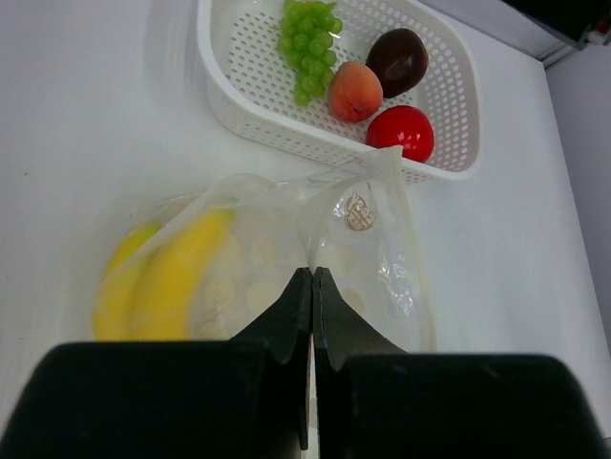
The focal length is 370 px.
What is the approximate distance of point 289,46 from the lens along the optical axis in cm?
43.3

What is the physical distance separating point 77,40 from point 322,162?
27.0 centimetres

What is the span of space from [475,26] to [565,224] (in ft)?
1.31

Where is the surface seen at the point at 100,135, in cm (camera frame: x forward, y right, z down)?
(33.9, -19.2, -8.7)

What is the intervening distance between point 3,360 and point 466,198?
0.55m

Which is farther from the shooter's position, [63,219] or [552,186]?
[552,186]

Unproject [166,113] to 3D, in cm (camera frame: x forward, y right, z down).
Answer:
(37.2, -14.4, -11.7)

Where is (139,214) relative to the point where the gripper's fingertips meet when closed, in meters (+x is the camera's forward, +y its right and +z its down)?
(0.188, -0.156, -0.033)

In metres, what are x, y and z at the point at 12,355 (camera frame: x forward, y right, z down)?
(0.273, -0.220, 0.092)

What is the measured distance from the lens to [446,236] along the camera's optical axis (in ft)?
1.67

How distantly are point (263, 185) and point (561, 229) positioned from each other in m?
0.55

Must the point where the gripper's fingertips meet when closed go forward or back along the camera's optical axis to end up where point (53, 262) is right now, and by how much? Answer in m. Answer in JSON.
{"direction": "forward", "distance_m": 0.149}

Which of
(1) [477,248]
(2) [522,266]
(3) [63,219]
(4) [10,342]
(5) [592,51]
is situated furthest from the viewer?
(5) [592,51]

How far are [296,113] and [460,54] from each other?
0.25m

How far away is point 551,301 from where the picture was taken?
0.58m

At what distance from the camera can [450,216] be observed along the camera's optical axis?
0.52 m

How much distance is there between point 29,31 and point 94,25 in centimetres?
5.4

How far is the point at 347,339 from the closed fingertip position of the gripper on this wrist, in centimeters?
7.0

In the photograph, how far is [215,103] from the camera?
36.5 cm

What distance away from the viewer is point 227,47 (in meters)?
0.42

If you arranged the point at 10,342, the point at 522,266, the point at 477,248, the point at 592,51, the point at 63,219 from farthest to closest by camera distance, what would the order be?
the point at 592,51 > the point at 522,266 > the point at 477,248 > the point at 63,219 > the point at 10,342

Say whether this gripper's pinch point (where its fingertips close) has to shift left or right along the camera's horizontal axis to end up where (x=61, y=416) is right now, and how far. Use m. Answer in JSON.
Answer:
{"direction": "left", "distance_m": 0.022}

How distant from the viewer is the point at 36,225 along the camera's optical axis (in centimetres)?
29.9

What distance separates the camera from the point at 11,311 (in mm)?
279

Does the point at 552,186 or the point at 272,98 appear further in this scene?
the point at 552,186

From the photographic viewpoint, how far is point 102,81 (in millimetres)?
352

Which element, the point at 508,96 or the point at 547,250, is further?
the point at 508,96
